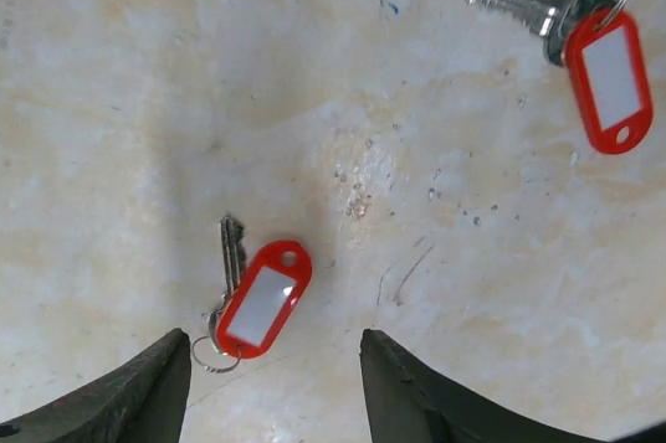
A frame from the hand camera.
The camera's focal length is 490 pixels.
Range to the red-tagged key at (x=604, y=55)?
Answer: Roughly 15.7 cm.
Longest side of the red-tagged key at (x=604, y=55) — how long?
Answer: Roughly 4.9 cm.
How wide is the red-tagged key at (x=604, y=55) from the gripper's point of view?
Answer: 2.4 cm
